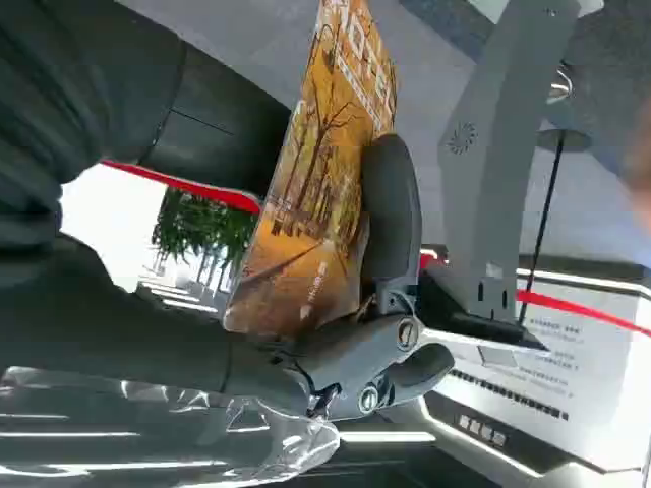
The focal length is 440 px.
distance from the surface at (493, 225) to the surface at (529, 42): 0.542 m.
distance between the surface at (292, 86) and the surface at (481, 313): 1.918 m.
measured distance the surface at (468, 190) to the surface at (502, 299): 0.305 m.
